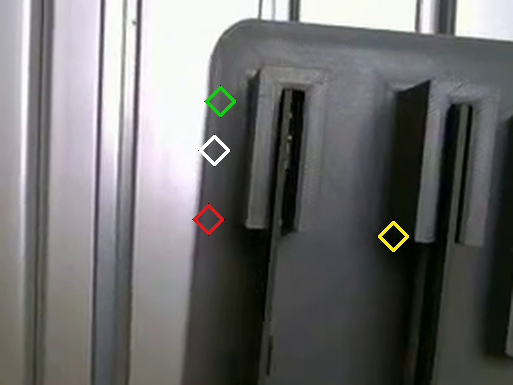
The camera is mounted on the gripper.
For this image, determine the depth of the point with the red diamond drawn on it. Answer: about 0.178 m
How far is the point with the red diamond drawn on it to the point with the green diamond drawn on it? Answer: about 0.029 m
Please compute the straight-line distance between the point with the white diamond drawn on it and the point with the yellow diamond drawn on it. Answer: about 0.048 m
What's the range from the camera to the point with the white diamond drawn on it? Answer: about 0.178 m
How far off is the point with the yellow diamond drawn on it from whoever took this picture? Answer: about 0.179 m
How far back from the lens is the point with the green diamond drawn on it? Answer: about 0.178 m
